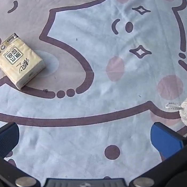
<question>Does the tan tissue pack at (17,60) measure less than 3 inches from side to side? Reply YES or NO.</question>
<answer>YES</answer>
